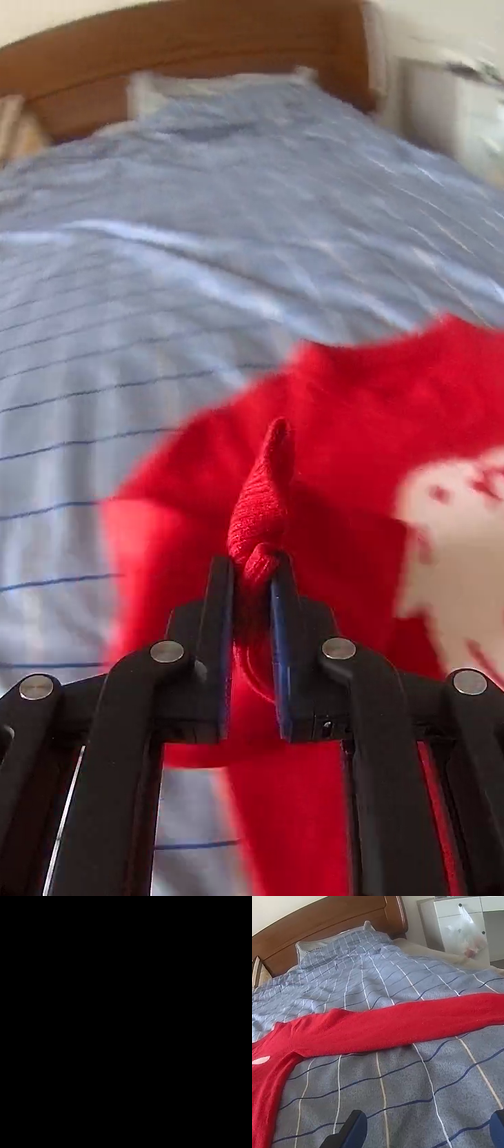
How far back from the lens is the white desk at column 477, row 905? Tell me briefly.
Looks like 141.6 cm.
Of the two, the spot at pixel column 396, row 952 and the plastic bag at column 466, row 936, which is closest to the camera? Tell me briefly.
Looks like the spot at pixel column 396, row 952.
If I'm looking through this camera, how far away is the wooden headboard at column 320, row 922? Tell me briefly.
Roughly 168.7 cm.
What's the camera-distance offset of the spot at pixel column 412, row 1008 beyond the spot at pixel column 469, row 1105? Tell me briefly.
The spot at pixel column 412, row 1008 is farther by 16.5 cm.
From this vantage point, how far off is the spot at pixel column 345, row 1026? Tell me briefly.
That's 34.7 cm.
